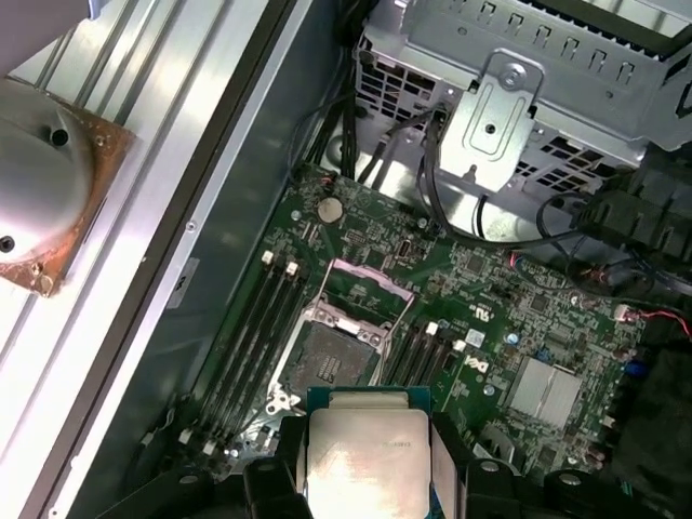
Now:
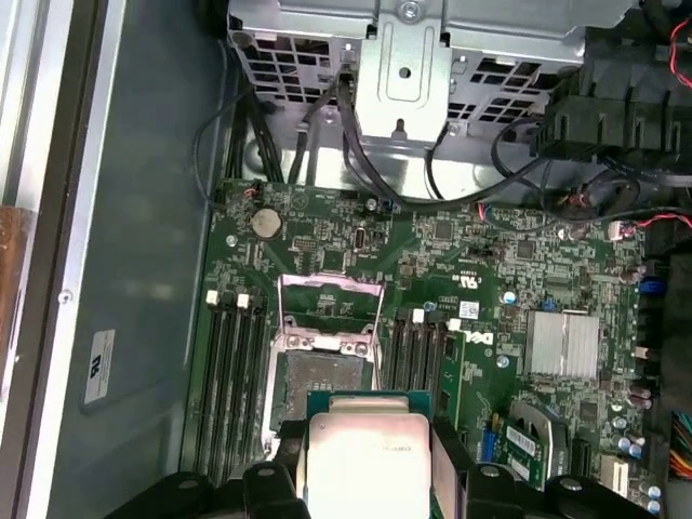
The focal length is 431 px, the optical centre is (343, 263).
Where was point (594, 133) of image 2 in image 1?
[628, 227]
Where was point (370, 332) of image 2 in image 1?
[387, 329]
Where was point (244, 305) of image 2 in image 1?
[292, 272]
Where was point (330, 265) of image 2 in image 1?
[370, 262]
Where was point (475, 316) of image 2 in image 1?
[478, 344]
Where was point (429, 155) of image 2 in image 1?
[484, 198]
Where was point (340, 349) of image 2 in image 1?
[357, 335]
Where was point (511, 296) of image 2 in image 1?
[514, 338]
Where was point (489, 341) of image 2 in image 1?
[483, 369]
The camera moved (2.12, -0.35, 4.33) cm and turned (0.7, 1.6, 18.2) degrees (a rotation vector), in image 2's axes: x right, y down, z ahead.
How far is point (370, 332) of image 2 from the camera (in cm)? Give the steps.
Match in image 1: (387, 329)
Lens distortion: small
With the camera's turn undone = (387, 329) rotated by (-0.7, -1.6, -18.2) degrees = (394, 319)
Parallax in x = 394 - 370 = 24 px
Pixels from centre = 394 - 343 = 51 px
Depth = (focal length × move right - pixels from centre × move ahead) / parallax = (431 × 2.12 - 51 × 4.33) / 24 = (913.72 - 220.83) / 24 = 692.89 / 24 = 28.9 cm
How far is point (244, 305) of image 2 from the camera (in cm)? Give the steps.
Match in image 1: (292, 272)
Lens distortion: small
With the camera's turn undone = (292, 272) rotated by (-0.7, -1.6, -18.2) degrees = (286, 295)
Parallax in x = 286 - 244 = 42 px
Pixels from centre = 286 - 343 = -57 px
Depth = (focal length × move right - pixels from centre × move ahead) / parallax = (431 × 2.12 - (-57) × 4.33) / 42 = (913.72 - (-246.81)) / 42 = 1160.53 / 42 = 27.6 cm
